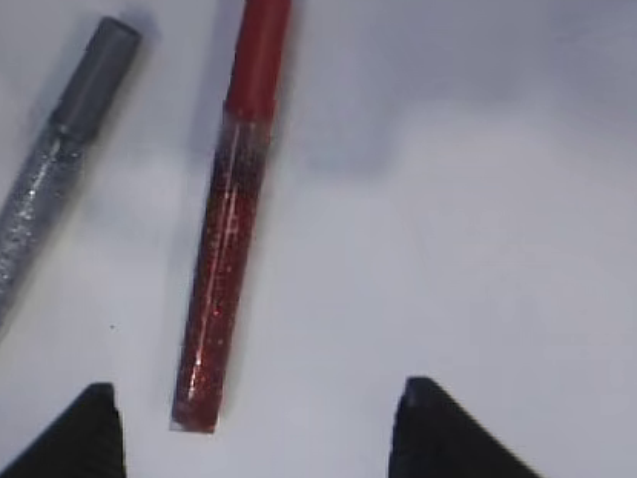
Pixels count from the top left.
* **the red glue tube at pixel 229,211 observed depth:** 20.5 centimetres
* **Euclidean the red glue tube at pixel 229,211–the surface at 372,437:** 8.3 centimetres
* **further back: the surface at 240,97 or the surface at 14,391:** the surface at 14,391
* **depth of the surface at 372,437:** 23.1 centimetres
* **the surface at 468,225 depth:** 21.1 centimetres
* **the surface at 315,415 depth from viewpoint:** 23.1 centimetres
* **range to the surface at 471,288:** 21.6 centimetres
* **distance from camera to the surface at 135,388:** 23.5 centimetres
